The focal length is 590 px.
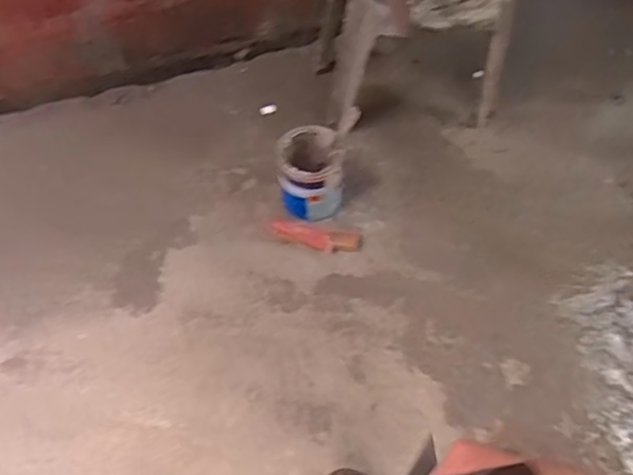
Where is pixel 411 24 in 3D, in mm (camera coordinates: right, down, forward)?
(204, -457, 1263)

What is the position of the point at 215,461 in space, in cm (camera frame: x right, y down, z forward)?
(-22.4, 49.4, 129.8)

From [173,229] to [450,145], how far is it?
77.1cm

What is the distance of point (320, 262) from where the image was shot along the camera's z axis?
1.498 meters

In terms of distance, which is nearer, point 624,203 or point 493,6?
point 493,6

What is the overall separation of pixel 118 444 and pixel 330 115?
38.82 inches

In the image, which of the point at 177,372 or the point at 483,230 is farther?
the point at 483,230

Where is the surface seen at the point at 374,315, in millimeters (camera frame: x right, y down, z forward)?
(141, 190, 1436)

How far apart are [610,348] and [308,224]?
771 millimetres

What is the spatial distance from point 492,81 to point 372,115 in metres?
0.315

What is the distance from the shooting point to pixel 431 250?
5.060 ft

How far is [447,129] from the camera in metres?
1.644

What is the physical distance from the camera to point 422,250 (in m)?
1.543

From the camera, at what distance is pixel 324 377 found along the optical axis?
1.353 meters

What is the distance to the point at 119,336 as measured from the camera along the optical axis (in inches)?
55.57

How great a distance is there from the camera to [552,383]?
134.3cm

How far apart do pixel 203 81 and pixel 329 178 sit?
0.536 meters

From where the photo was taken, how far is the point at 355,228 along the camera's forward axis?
1527 mm

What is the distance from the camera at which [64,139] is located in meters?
1.616

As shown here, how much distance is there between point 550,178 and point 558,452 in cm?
69.0

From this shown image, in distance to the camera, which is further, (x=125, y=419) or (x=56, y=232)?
(x=56, y=232)
